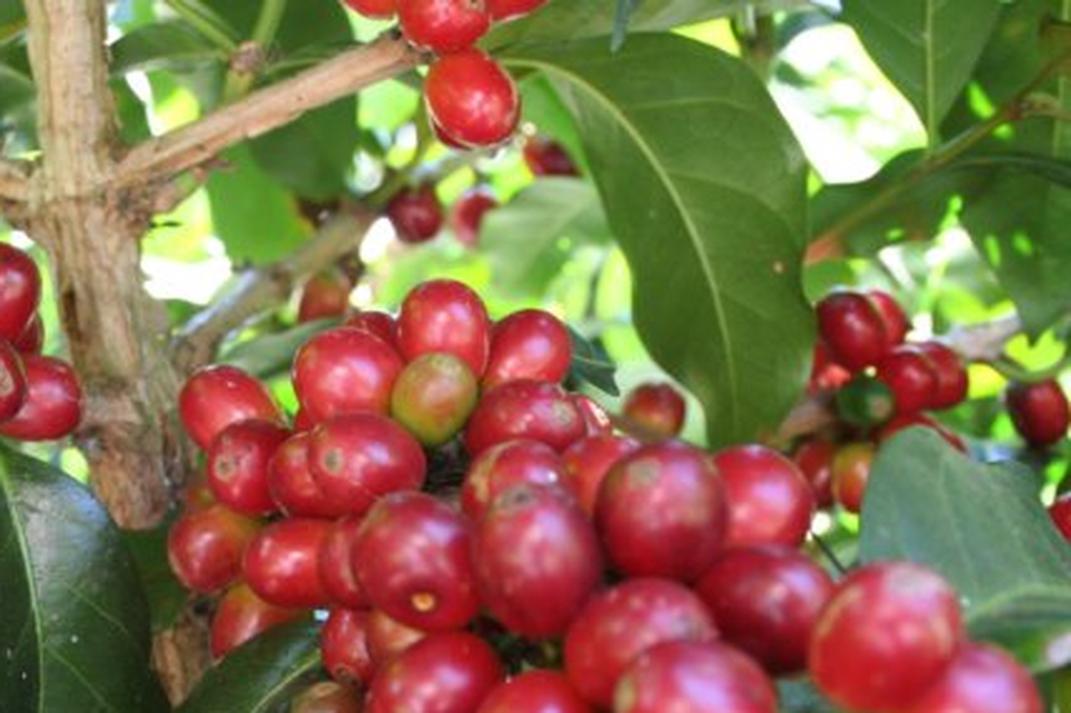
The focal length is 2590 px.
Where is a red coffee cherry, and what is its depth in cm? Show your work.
Pixel: (886, 636)
Endpoints: (828, 696), (941, 578)
Size in the image = √((941 − 828)² + (696 − 578)²) = 163 px
True size ≈ 1.5 cm
Distance from the camera = focal length × true size / size in the image = 2590 × 1.5 / 163 = 23.8 cm
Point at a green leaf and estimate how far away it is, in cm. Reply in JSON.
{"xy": [33, 679], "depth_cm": 32.2}
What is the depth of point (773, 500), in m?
0.27
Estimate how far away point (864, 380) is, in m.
0.41
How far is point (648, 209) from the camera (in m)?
0.39
